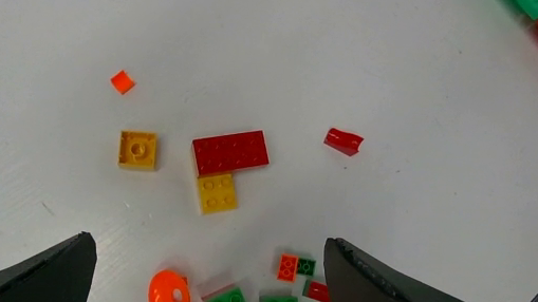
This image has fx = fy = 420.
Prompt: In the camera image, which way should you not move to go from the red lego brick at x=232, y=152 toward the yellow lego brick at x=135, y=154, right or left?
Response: right

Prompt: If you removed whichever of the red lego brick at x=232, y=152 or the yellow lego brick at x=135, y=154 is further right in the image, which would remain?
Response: the yellow lego brick

